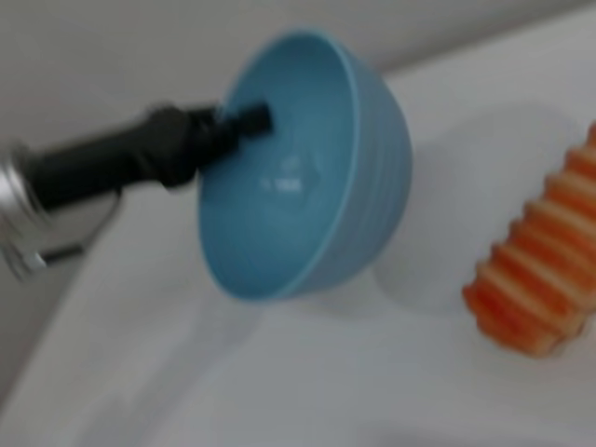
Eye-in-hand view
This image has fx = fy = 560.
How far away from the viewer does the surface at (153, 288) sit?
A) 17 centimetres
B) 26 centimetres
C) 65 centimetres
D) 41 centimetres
C)
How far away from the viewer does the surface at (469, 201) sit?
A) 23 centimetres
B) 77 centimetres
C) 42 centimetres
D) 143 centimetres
C)
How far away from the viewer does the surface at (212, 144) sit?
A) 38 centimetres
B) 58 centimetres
A)
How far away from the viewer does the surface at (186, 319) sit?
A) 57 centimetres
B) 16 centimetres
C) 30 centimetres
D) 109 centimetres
A)
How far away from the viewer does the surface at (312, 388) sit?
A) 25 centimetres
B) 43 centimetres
B)
